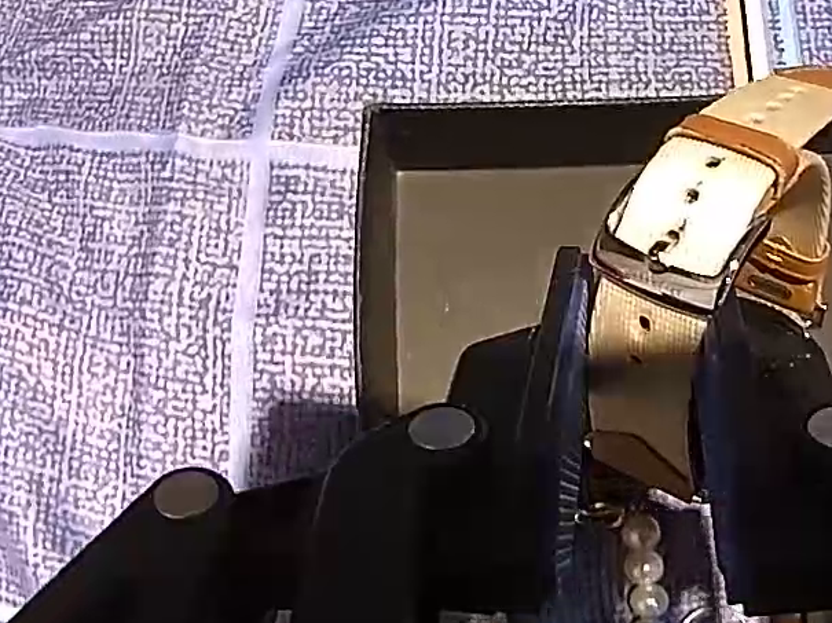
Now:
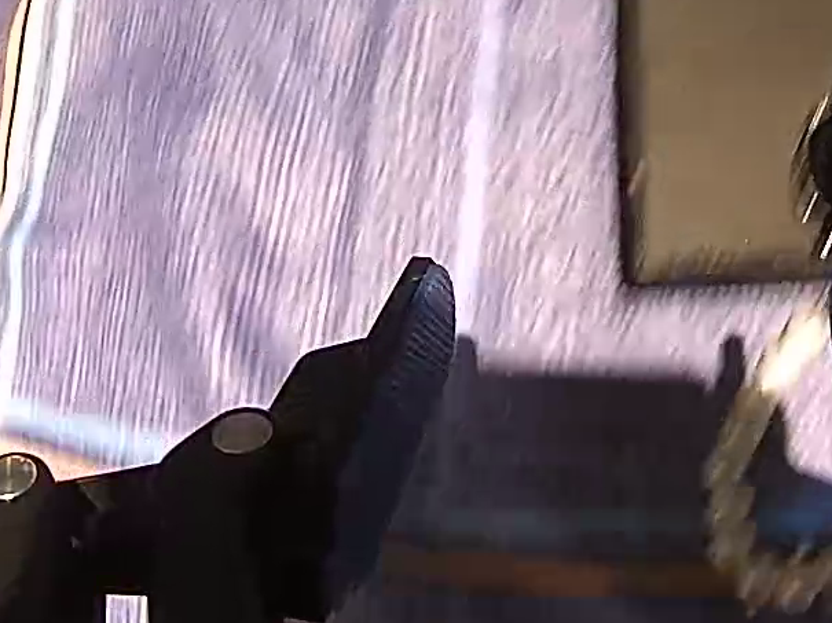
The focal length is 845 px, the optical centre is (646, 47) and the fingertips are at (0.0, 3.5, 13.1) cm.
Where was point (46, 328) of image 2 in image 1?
out of view
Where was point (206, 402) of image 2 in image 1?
[27, 575]
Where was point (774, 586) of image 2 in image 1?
out of view
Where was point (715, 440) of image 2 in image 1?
out of view
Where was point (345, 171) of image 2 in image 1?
[129, 369]
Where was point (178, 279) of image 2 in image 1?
out of view
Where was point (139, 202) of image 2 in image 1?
out of view
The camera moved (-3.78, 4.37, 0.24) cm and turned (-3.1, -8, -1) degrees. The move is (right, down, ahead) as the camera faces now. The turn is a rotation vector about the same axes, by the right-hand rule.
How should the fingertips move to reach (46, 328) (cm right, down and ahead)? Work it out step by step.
Same point in image 1: out of view, so can't triangulate
Estimated depth ≈ 18.6 cm
Right of the camera ≈ -17.1 cm
Down from the camera ≈ 8.0 cm
Offset = (right, down, depth) − fingertips = (-17.1, 8.0, 18.6) − (0.0, 3.5, 13.1) = (-17.1, 4.5, 5.5) cm
Would the fingertips close on that exact spot? no
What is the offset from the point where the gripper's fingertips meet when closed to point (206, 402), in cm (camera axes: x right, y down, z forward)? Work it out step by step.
Same point in image 1: (27, 575)
Lens distortion: too large to triangulate
Estimated depth ≈ 17.6 cm
Right of the camera ≈ -10.9 cm
Down from the camera ≈ 8.8 cm
Offset = (right, down, depth) − fingertips = (-10.9, 8.8, 17.6) − (0.0, 3.5, 13.1) = (-10.9, 5.3, 4.5) cm
Would the fingertips close on that exact spot? no
